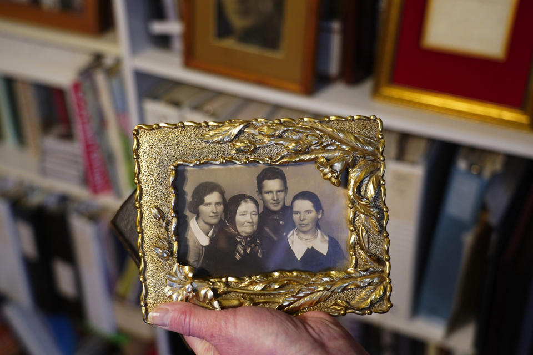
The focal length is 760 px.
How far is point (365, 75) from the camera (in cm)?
126.2
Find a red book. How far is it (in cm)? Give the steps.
Location: (89, 143)
Edges: (74, 81), (102, 192)
Apparent size = sqrt((102 - 74)^2 + (192 - 81)^2) = 114 px
Actual size ≈ 22.2 cm
Depth = focal length * actual size / apparent size = 760 * 22.2 / 114 = 148.0 cm
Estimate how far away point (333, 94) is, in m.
1.208
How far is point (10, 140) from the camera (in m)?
1.696
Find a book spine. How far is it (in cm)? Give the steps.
Location: (112, 131)
Edges: (98, 68), (126, 194)
Apparent size = sqrt((126 - 98)^2 + (194 - 68)^2) = 129 px
Actual size ≈ 24.6 cm
Depth = focal length * actual size / apparent size = 760 * 24.6 / 129 = 144.9 cm
